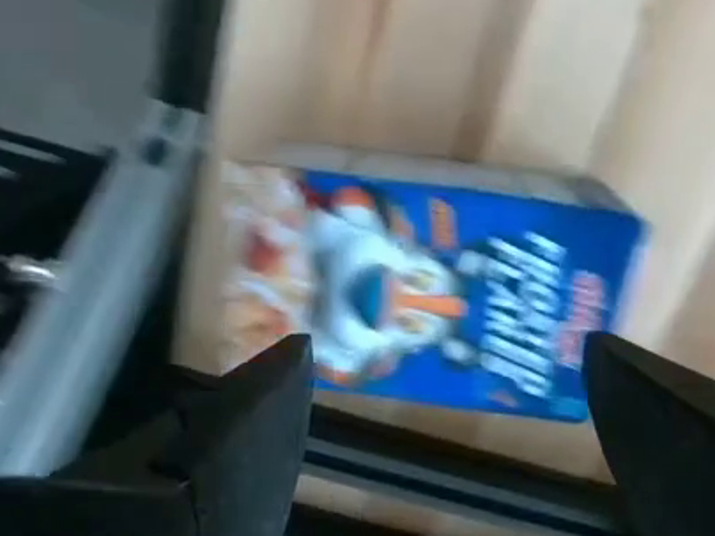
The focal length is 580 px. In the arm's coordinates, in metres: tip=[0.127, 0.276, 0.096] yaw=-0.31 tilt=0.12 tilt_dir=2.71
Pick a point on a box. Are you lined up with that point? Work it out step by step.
Box: at (443, 266)
Going straight down, the gripper lands at: (458, 262)
Error right in the image ≈ -0.004 m
Error up in the image ≈ -0.001 m
Image right, in the arm's axes = (cos(yaw), sin(yaw)) = (cos(-0.31), sin(-0.31)) = (0.952, -0.305)
Image up, in the arm's axes = (-sin(yaw), cos(yaw)) = (0.305, 0.952)
Move = error right * image right + error up * image up = -0.004 * (0.952, -0.305) + (-0.001) * (0.305, 0.952) = (-0.004, 0.000) m
Target = tip + move = (0.127, 0.276) + (-0.004, 0.000) = (0.123, 0.276) m
Distance to move = sqrt((-0.004)^2 + 0.000^2) = 0.004 m
Lined up (within 0.02 m)? 0.004 < 0.02, so yes
